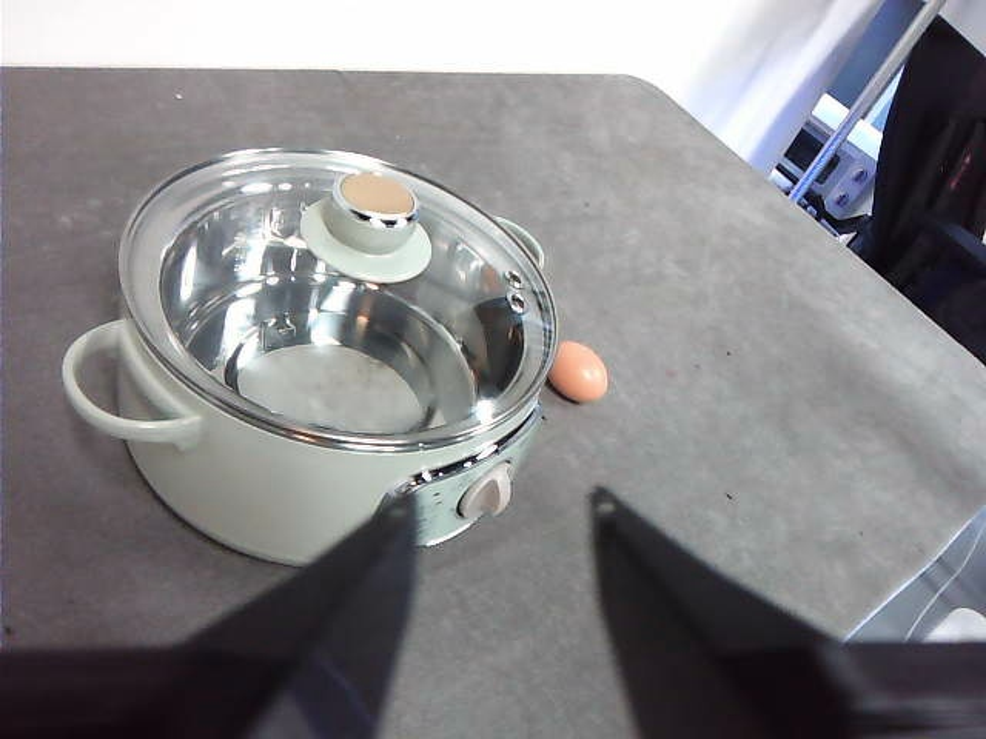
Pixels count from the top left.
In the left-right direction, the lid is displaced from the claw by 12 centimetres to the left.
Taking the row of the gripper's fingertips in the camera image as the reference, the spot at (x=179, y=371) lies above it.
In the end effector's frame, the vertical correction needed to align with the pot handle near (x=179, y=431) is 7 centimetres down.
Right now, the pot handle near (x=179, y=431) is 24 centimetres from the gripper tips.
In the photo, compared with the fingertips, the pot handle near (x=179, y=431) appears higher.
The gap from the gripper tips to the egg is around 44 centimetres.
